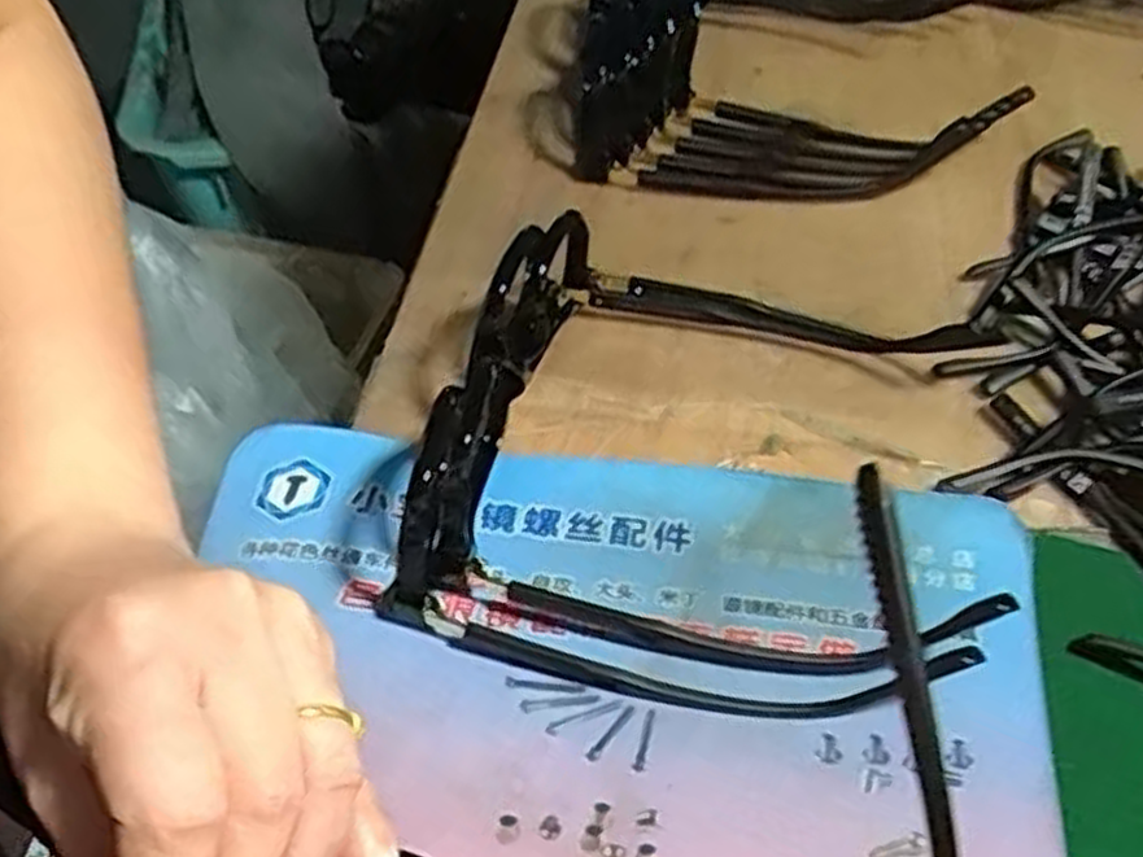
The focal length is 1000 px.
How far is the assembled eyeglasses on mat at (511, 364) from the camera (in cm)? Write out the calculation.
Opposite edges: (401, 520), (892, 658)
True span ≈ 15.1 cm
Span in pixels = sqrt((892 - 401)^2 + (658 - 520)^2) = 510 px
Distance from the camera = focal length * true span / span in pixels = 1000 * 15.1 / 510 = 29.6 cm
